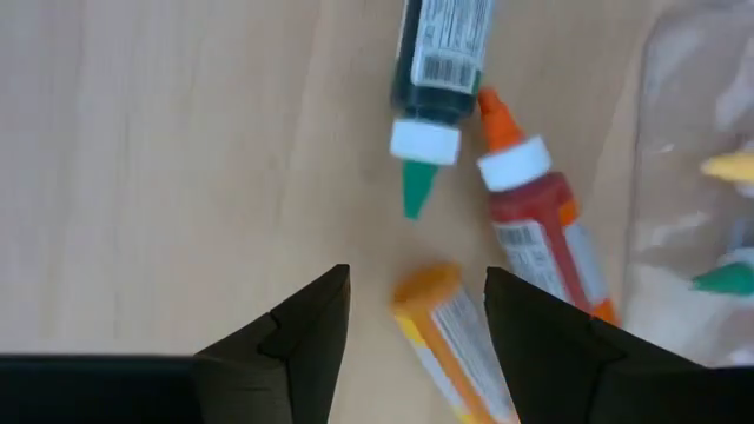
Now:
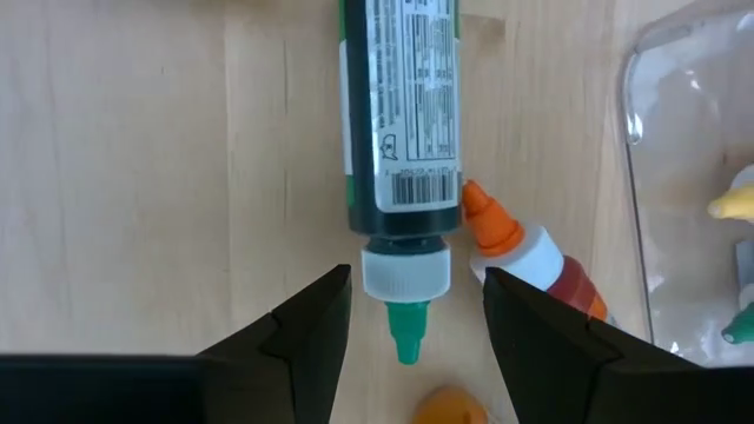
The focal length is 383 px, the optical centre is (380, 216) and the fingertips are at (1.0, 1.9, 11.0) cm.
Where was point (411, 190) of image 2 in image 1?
[437, 70]
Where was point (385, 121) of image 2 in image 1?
[430, 16]
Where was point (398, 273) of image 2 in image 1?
[418, 137]
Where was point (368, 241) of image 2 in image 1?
[402, 113]
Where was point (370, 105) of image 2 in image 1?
[422, 1]
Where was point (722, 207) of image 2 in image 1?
[713, 164]
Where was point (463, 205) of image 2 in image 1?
[478, 101]
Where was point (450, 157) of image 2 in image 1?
[472, 54]
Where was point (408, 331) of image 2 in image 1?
[417, 186]
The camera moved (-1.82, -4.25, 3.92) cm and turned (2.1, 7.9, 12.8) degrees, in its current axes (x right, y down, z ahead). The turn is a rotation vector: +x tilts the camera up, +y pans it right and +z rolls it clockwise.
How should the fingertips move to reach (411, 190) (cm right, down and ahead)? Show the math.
In image 1: (437, 70)
Lens distortion: small
Corrected for the turn = (437, 70) rotated by (-2.1, -7.9, -12.8) degrees = (352, 83)
Disparity in y = 83 - 190 = -107 px
Pixels from centre = 83 - 216 = -133 px
Depth = (focal length * move down - pixels from centre * move ahead) / disparity = (383 * (-4.25) - (-133) * 3.92) / (-107) = (-1627.75 - (-521.36)) / (-107) = -1106.39 / (-107) = 10.3 cm
Right of the camera = (x - centre x) * depth / focal length = (411 - 380) * 10.3 / 383 = 0.8 cm
Down from the camera = (y - centre y) * depth / focal length = (190 - 216) * 10.3 / 383 = -0.7 cm
Offset = (right, down, depth) - fingertips = (0.8, -0.7, 10.3) - (1.0, 1.9, 11.0) = (-0.2, -2.6, -0.7) cm
If I closed now, would that point be between the fingertips? no
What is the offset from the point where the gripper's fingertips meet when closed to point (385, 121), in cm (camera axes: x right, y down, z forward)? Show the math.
In image 1: (430, 16)
Lens distortion: small
Corrected for the turn = (430, 16) rotated by (-2.1, -7.9, -12.8) degrees = (334, 33)
Disparity in y = 33 - 121 = -88 px
Pixels from centre = 33 - 216 = -183 px
Depth = (focal length * move down - pixels from centre * move ahead) / disparity = (383 * (-4.25) - (-183) * 3.92) / (-88) = (-1627.75 - (-717.36)) / (-88) = -910.39 / (-88) = 10.3 cm
Right of the camera = (x - centre x) * depth / focal length = (385 - 380) * 10.3 / 383 = 0.1 cm
Down from the camera = (y - centre y) * depth / focal length = (121 - 216) * 10.3 / 383 = -2.6 cm
Offset = (right, down, depth) - fingertips = (0.1, -2.6, 10.3) - (1.0, 1.9, 11.0) = (-0.9, -4.5, -0.7) cm
If I closed now, would that point be between the fingertips? no
